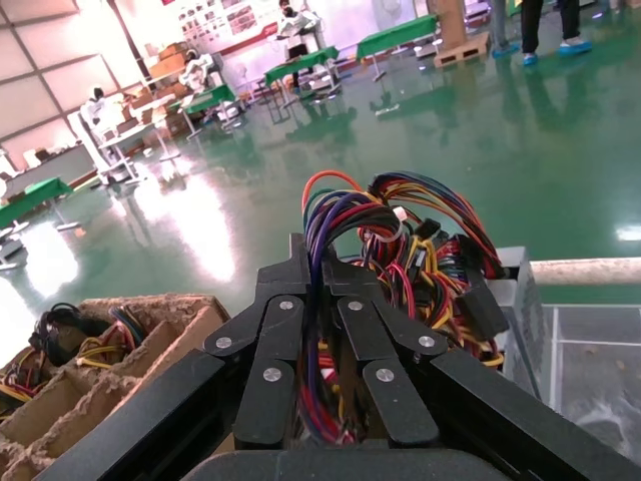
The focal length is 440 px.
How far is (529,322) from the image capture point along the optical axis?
39.1cm

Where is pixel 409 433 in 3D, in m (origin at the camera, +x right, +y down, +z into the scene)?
(0.015, 0.033, 0.075)

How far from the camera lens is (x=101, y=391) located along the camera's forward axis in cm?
42.1

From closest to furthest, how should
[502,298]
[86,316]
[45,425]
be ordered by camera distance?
1. [502,298]
2. [45,425]
3. [86,316]

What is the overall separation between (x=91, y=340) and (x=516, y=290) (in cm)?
46.6

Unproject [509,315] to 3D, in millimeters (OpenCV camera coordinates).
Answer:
(147, 59, 355)

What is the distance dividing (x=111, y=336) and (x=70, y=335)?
7.0cm

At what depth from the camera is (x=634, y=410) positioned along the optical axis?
0.41 meters

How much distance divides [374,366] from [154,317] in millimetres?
469

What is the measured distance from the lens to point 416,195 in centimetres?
40.4

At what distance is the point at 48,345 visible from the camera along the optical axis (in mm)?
497

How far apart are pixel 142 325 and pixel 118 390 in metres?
0.10

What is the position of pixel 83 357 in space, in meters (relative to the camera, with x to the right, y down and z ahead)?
(-0.278, 0.137, 0.487)

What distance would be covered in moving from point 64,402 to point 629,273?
61.6cm

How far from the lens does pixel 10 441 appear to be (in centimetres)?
41.7

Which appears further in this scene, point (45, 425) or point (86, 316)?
point (86, 316)

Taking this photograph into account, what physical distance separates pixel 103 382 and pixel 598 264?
524mm

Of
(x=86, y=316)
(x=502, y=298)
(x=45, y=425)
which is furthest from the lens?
(x=86, y=316)

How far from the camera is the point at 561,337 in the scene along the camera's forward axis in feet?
1.55

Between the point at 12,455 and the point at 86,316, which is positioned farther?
the point at 86,316

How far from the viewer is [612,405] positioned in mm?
414

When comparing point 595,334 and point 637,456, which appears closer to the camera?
point 637,456

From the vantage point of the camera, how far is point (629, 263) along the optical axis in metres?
0.46
